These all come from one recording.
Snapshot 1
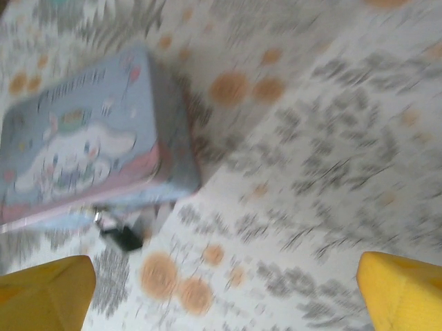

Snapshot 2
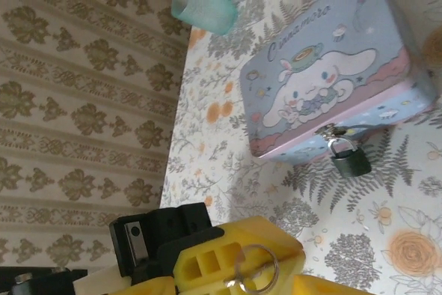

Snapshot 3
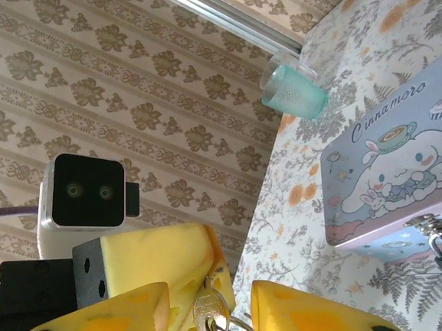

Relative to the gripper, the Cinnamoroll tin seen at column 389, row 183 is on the right.
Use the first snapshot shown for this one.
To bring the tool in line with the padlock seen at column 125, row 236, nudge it left.
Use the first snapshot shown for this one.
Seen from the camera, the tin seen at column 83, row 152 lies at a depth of 0.220 metres.
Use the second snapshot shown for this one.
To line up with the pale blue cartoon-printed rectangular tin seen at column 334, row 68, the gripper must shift right.
